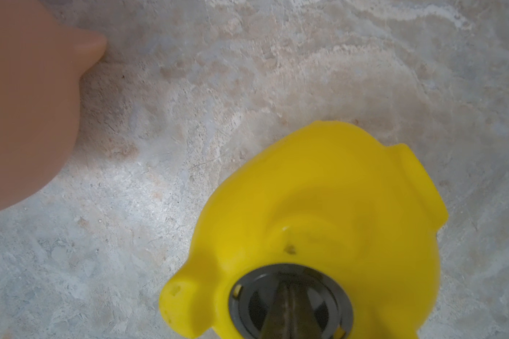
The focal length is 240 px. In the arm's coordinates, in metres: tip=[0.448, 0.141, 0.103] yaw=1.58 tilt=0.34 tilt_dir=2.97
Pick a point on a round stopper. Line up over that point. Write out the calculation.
Round stopper: pixel (248, 305)
Where the gripper would land: (282, 206)
Offset right in the image ~ -0.016 m
Offset up in the image ~ -0.004 m
Image right, in the arm's axes = (cos(yaw), sin(yaw)) = (cos(1.58), sin(1.58)) = (-0.009, 1.000)
Image up, in the arm's axes = (-sin(yaw), cos(yaw)) = (-1.000, -0.009)
Move = offset right * image right + offset up * image up = -0.016 * (-0.009, 1.000) + (-0.004) * (-1.000, -0.009) = (0.004, -0.016) m
Goal = tip + move = (0.448, 0.141) + (0.004, -0.016) = (0.452, 0.125) m
Length of the move = sqrt(0.004**2 + (-0.016)**2) = 0.016 m
Lined up to begin with (within 0.02 m)? 0.016 < 0.02, so yes
